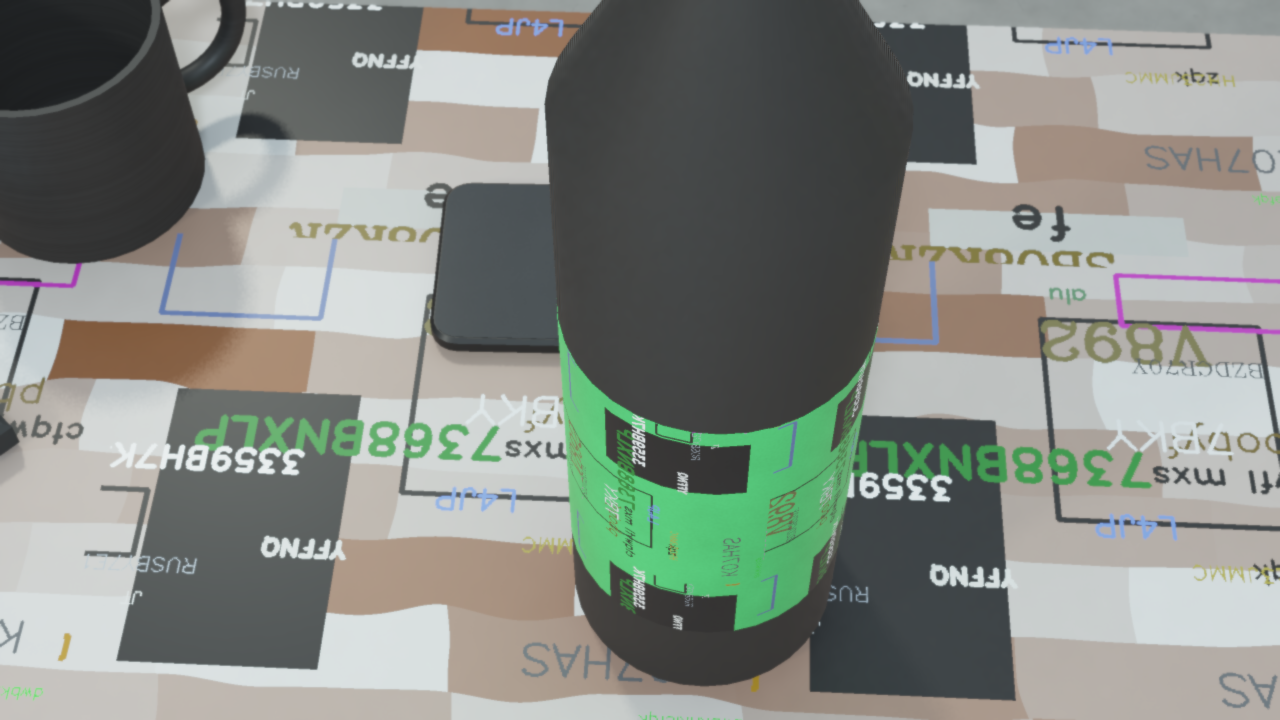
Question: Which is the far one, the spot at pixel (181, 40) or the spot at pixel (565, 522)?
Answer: spot at pixel (181, 40)

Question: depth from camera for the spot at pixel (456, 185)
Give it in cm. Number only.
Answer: 72.8

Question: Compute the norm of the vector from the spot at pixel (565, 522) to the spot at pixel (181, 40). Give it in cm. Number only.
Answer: 28.5

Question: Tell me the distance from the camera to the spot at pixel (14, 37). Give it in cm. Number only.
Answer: 71.5

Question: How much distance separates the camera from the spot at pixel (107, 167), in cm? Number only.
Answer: 67.0

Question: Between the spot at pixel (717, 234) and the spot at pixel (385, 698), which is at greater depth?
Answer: spot at pixel (385, 698)

